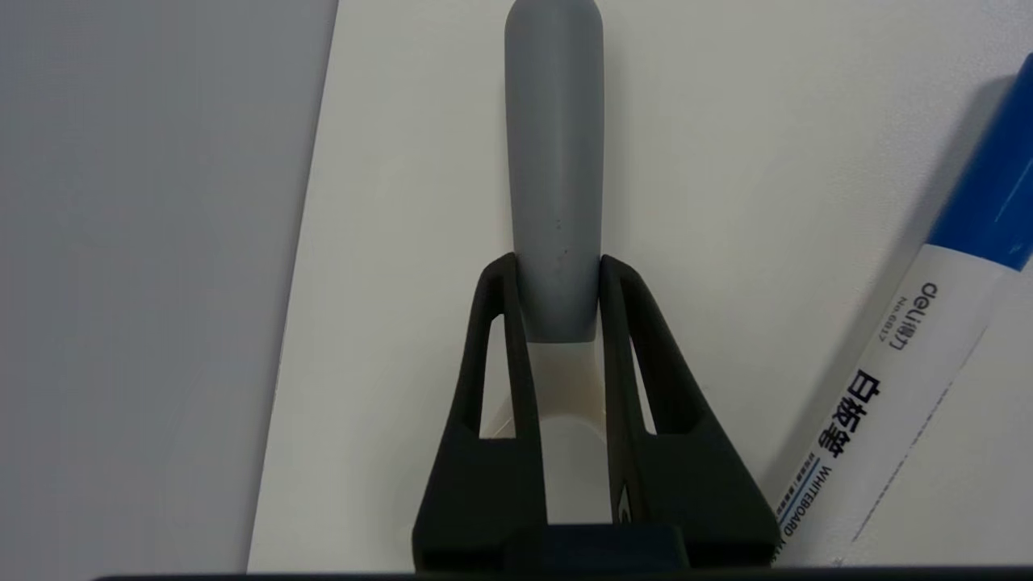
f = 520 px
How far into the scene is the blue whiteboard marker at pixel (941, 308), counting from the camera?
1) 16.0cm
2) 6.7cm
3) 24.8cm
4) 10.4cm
4
